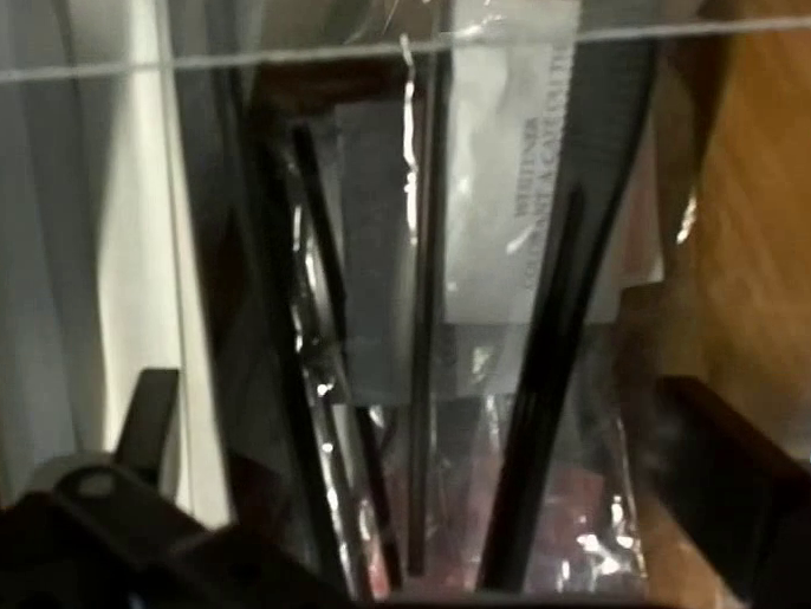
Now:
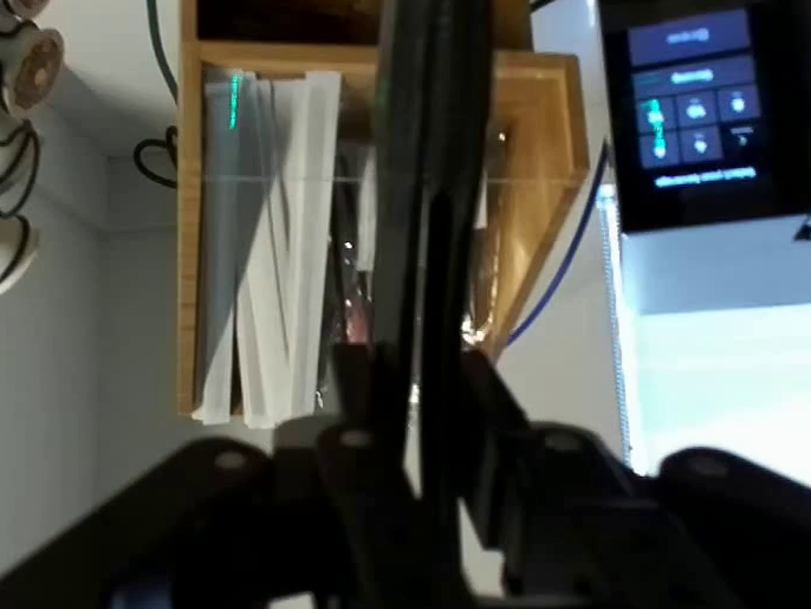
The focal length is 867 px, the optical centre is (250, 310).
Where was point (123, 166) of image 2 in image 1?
hidden
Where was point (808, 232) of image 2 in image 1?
out of view
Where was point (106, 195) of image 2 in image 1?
hidden
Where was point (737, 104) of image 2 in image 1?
out of view
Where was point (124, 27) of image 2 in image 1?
hidden
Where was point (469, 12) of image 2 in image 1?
moved
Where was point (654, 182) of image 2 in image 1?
out of view
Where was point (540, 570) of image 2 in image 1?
on the gripper
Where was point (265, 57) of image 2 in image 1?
out of view
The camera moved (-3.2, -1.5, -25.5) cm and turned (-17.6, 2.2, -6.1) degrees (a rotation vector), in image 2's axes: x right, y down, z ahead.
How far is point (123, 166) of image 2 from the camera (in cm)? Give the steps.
Same point in image 1: hidden, so can't triangulate
Depth by eye: about 119.9 cm
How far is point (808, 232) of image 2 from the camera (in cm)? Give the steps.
Same point in image 1: out of view, so can't triangulate
Depth by eye: about 42.9 cm
